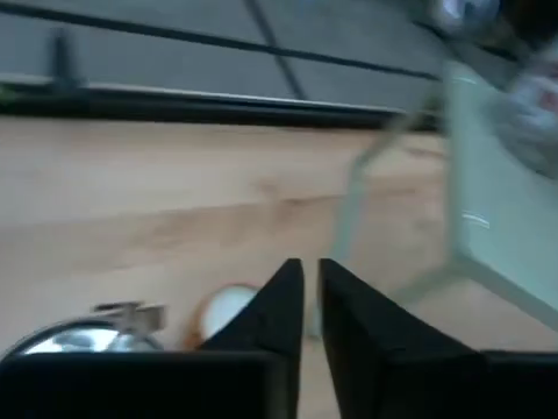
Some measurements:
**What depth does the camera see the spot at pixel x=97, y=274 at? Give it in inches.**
~10.2 inches

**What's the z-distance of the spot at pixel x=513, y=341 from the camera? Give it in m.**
~0.409 meters

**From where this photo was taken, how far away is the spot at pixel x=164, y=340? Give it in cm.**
~25.5 centimeters

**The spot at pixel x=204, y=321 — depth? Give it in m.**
~0.236 meters

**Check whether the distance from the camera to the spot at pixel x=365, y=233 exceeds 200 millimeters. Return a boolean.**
true

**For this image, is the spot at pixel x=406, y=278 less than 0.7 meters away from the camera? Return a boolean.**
true

